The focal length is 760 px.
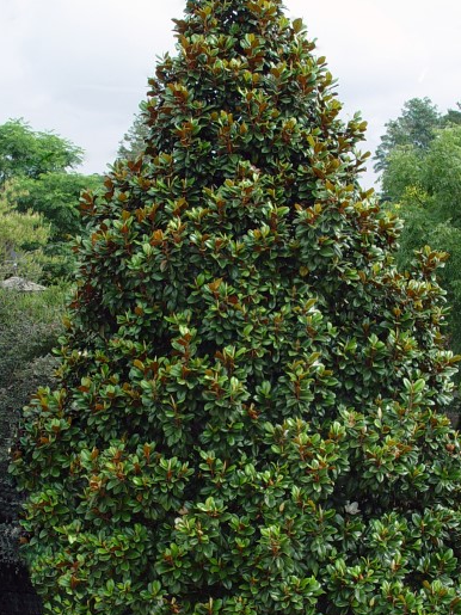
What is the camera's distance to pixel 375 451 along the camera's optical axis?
11.1 ft

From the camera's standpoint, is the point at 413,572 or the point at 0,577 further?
the point at 0,577

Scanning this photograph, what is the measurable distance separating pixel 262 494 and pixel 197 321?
849 millimetres

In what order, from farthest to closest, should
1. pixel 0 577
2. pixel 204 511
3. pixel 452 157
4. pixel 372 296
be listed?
pixel 452 157 > pixel 0 577 > pixel 372 296 > pixel 204 511

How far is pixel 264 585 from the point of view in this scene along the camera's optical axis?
3.23 meters

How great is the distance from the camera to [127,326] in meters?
3.65

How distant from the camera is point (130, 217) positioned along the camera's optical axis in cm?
366

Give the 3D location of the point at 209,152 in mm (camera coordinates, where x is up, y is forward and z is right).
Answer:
(767, 3795, -104)

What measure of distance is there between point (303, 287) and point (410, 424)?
32.1 inches

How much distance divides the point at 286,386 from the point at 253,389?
0.58 feet

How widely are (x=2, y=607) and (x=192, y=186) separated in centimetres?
329

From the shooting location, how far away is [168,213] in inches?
144

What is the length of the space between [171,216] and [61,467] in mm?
1395

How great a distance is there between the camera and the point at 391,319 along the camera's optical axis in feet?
12.5

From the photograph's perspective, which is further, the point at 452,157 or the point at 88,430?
the point at 452,157

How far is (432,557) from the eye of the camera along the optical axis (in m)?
3.62

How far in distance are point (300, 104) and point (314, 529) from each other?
2071 mm

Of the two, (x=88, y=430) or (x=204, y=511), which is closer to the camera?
(x=204, y=511)

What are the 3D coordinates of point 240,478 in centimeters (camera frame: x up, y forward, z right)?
(-74, 326, 4)

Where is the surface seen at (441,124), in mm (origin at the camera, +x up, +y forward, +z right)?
(9588, 40577, 11080)

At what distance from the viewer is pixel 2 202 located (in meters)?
15.5

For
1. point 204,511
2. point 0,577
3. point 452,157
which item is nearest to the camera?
point 204,511

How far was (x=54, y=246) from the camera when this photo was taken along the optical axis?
76.6ft
